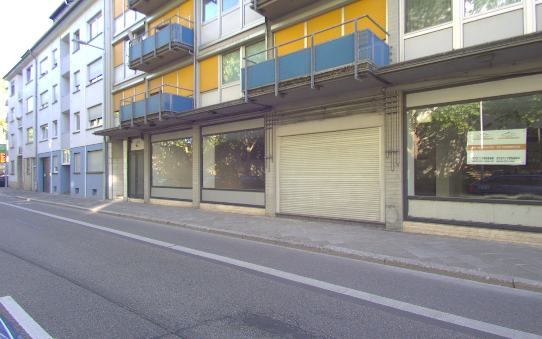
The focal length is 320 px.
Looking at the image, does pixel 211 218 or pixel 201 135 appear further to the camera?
pixel 201 135

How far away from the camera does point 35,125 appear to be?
28605 millimetres

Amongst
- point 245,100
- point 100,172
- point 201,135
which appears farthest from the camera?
point 100,172

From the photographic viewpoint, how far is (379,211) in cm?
833

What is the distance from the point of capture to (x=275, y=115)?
34.4 feet

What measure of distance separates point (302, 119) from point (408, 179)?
346 cm

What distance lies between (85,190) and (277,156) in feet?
52.8

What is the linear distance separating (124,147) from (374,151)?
13.7m

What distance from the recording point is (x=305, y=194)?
385 inches

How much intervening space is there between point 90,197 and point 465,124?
2088 cm

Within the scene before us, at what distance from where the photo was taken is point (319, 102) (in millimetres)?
9336

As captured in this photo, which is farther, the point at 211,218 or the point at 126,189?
the point at 126,189

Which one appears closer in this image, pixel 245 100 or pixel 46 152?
pixel 245 100

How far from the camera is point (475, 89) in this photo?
702 centimetres

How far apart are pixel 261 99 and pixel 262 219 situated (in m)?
3.70

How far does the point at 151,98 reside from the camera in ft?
41.5

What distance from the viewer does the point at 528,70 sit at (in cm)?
645

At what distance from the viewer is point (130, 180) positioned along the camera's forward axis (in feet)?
55.3

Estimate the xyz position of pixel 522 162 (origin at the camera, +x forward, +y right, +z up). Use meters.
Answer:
(6.57, 5.02, 0.13)

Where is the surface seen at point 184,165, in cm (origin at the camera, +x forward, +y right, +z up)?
(1718, -468, 20)

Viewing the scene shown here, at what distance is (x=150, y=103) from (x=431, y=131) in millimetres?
11014

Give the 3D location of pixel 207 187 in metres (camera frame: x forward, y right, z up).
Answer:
(13.23, -2.67, -0.74)

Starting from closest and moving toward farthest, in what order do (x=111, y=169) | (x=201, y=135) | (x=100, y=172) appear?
(x=201, y=135) < (x=111, y=169) < (x=100, y=172)
